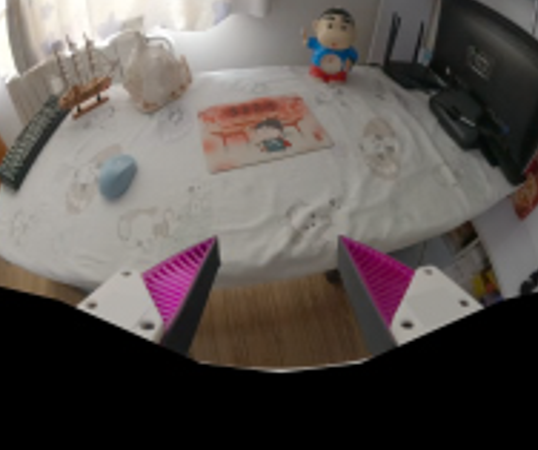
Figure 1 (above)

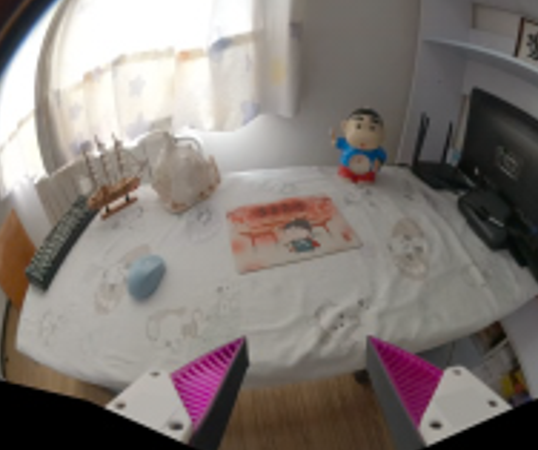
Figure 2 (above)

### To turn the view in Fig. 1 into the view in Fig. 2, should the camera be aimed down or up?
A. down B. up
B.

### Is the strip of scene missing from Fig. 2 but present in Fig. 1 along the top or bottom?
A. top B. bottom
B.

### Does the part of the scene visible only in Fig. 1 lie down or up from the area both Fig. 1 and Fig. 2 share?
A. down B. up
A.

